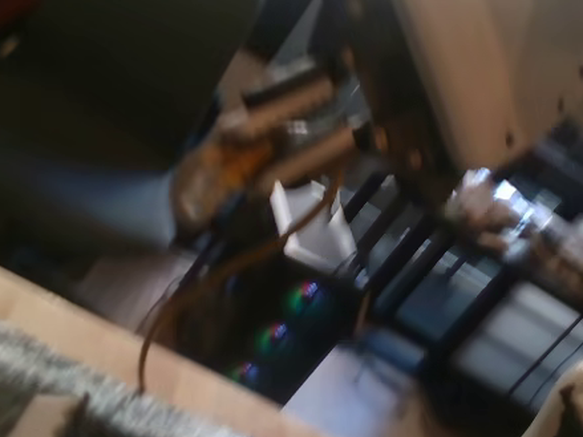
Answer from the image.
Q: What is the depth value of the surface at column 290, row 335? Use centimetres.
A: The depth is 199.7cm.
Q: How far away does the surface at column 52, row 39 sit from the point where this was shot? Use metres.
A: 1.704m, roughly.
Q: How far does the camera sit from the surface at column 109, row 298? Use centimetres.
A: Around 226.3cm.
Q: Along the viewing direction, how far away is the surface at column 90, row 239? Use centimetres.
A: Roughly 151.6cm.
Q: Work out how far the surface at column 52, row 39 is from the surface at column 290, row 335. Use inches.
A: Roughly 34.2in.
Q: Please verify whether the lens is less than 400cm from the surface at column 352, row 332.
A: Yes.
